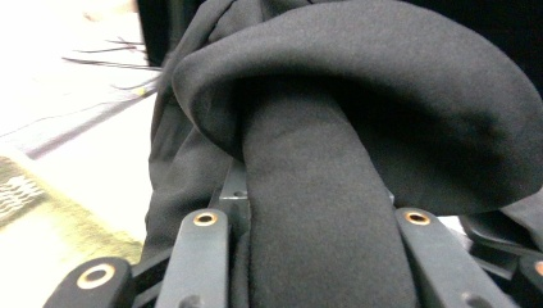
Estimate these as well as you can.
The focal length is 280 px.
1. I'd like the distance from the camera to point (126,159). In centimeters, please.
Point (126,159) has a depth from the camera of 50.9 centimetres.
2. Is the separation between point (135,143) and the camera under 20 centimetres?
no
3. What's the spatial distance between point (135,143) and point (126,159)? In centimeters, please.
Point (135,143) and point (126,159) sit about 4.5 centimetres from each other.
